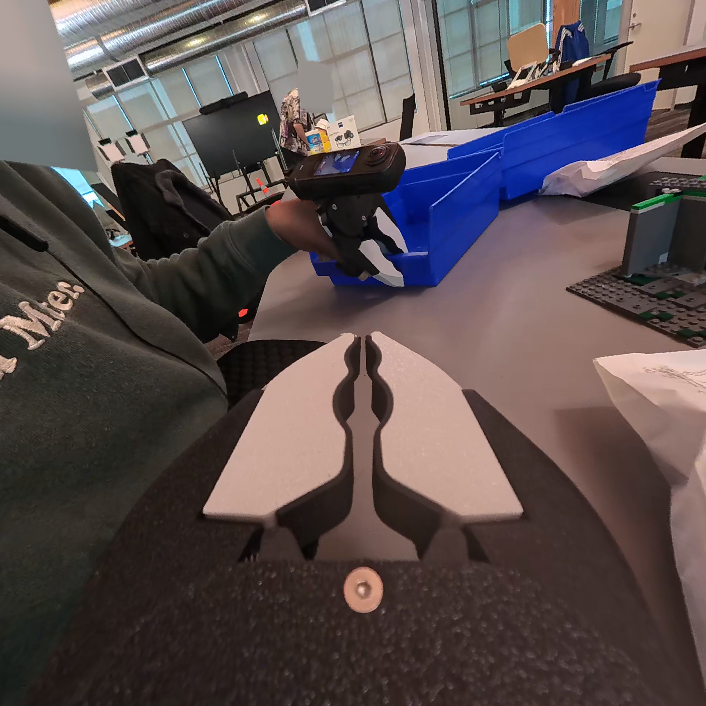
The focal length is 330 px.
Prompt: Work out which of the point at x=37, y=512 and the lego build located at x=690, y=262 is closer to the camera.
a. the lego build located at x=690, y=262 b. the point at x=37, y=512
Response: b. the point at x=37, y=512

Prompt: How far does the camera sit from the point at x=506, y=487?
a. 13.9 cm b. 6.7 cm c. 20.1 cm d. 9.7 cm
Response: b. 6.7 cm

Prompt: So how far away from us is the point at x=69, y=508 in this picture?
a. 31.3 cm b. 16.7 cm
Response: b. 16.7 cm

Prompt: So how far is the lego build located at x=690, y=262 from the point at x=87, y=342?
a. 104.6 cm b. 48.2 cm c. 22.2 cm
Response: b. 48.2 cm

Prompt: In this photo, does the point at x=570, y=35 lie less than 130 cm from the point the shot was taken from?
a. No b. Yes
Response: a. No

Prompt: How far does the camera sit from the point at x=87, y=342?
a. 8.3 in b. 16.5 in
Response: a. 8.3 in

